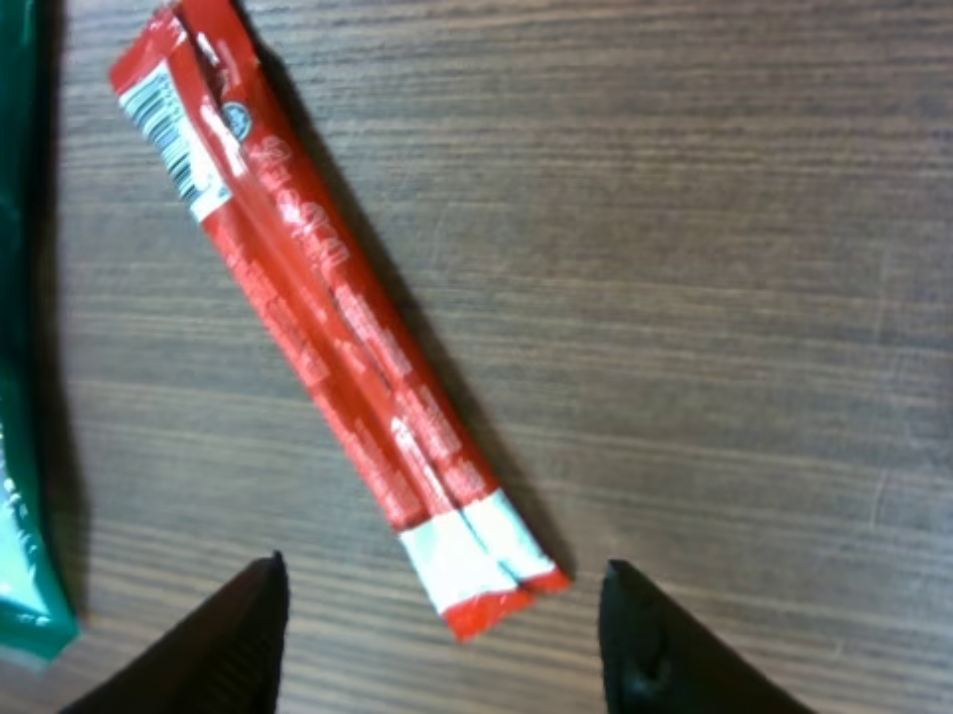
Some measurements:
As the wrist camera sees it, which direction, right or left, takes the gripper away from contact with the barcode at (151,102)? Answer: right
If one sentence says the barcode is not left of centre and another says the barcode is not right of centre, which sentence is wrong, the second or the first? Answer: the first
